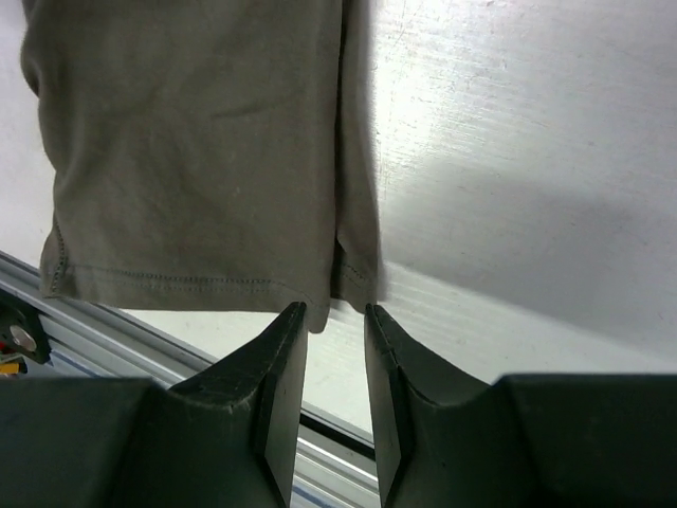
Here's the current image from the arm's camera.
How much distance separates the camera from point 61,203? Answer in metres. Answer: 0.20
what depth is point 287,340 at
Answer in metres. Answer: 0.10
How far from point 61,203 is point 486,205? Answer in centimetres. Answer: 20
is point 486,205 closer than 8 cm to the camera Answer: no
